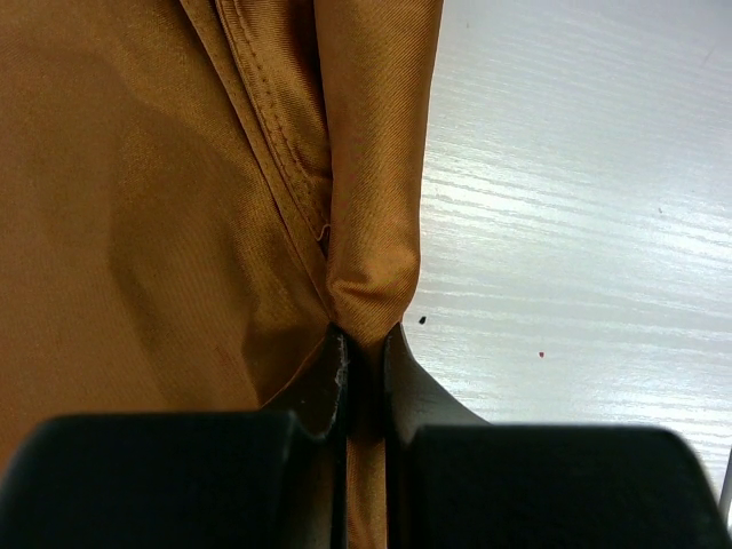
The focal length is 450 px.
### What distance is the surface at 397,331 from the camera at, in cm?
The range from the camera to the surface at 397,331 is 13.6 cm.

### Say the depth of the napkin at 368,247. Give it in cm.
The estimated depth of the napkin at 368,247 from the camera is 13.2 cm.

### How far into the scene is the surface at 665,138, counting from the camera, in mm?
The estimated depth of the surface at 665,138 from the camera is 168 mm.

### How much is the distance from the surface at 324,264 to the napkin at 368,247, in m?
The segment joining the surface at 324,264 and the napkin at 368,247 has a length of 0.023 m.

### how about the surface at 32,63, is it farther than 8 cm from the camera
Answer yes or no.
yes

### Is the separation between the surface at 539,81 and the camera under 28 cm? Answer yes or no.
yes

